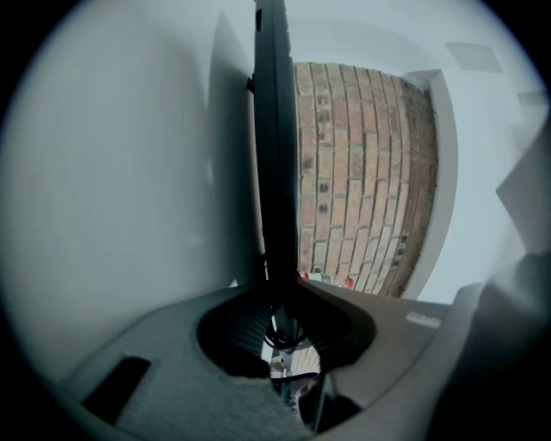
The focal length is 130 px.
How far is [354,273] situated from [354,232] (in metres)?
0.227

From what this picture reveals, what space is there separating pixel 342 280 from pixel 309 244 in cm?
20.8

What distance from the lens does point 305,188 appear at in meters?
0.474

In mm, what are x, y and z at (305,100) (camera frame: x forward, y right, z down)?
(372, 101, -438)

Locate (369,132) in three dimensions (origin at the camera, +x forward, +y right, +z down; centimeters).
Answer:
(37.7, 34.9, -33.2)

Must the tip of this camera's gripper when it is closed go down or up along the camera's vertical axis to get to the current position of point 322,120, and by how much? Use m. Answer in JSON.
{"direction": "up", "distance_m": 0.414}

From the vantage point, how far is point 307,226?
51.9cm

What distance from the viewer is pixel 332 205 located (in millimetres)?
482

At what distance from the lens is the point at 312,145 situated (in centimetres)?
42.4

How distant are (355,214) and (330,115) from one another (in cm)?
39.4

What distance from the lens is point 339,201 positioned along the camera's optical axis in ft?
1.552

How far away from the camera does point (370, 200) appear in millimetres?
455

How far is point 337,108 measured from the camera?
14.43 inches

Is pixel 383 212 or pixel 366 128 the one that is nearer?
pixel 366 128

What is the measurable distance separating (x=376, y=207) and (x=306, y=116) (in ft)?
1.463

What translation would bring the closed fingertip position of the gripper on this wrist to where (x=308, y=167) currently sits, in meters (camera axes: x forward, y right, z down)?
(0.340, 0.105, -0.244)

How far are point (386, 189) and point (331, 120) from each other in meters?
0.344

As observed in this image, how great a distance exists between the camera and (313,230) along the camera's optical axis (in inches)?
20.54

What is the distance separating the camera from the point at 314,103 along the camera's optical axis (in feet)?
1.223

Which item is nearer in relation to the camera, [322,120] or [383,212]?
[322,120]

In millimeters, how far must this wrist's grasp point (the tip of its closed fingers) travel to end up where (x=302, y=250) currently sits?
464

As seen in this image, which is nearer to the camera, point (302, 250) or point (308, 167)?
point (308, 167)

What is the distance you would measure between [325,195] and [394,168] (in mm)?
321

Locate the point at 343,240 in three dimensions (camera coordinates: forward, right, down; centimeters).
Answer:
(52.1, 28.1, 9.1)
